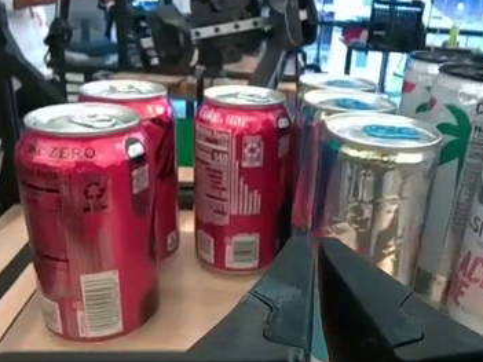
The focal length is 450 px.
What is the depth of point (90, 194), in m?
0.207
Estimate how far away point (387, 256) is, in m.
0.190
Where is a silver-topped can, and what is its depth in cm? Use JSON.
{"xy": [328, 102], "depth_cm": 24.0}
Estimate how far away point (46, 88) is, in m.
0.664
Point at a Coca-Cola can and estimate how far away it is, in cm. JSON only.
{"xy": [141, 95], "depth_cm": 27.1}
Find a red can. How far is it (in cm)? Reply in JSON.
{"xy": [86, 179], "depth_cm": 20.4}
